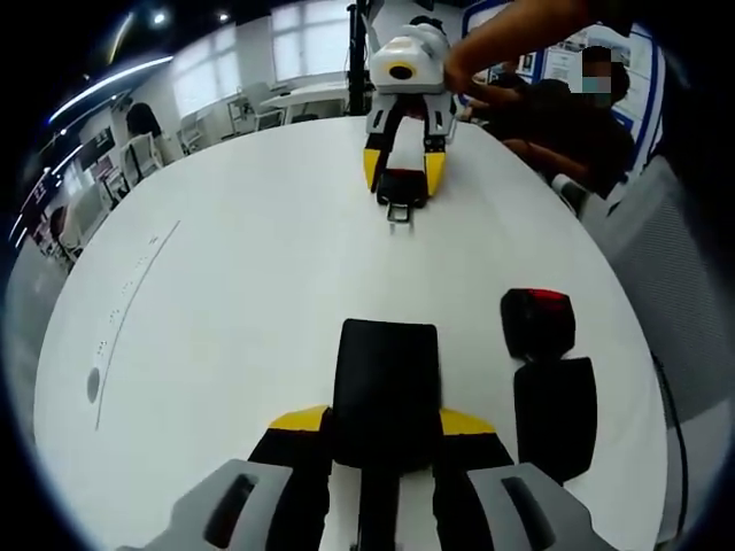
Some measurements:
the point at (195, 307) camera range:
6.5 inches
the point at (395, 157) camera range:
12.5 inches
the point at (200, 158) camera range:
17.0 inches
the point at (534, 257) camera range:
7.7 inches
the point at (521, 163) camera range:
13.7 inches
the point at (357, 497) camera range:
3.7 inches
